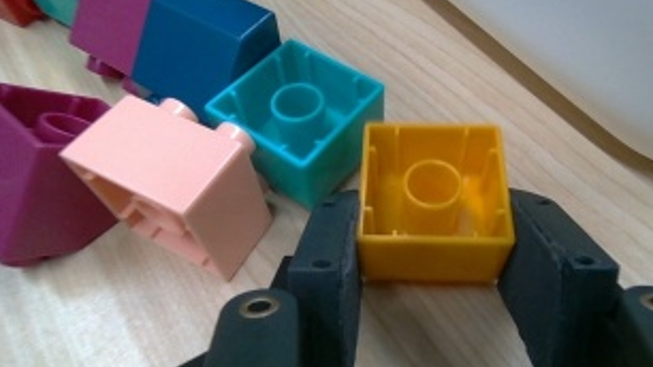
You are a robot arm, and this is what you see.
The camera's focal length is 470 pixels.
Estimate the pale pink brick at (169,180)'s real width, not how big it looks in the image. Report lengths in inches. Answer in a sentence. The pale pink brick at (169,180) measures 1.7 in across.
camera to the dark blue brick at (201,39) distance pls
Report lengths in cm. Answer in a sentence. From where the picture was taken, the dark blue brick at (201,39) is about 11.6 cm away.
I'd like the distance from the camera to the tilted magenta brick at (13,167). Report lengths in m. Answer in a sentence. The tilted magenta brick at (13,167) has a depth from the camera of 0.098 m.
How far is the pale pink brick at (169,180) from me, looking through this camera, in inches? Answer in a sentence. The pale pink brick at (169,180) lies at roughly 3.5 in from the camera.
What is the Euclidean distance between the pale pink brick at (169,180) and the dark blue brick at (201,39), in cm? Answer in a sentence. The real-world distance between the pale pink brick at (169,180) and the dark blue brick at (201,39) is approximately 4.5 cm.
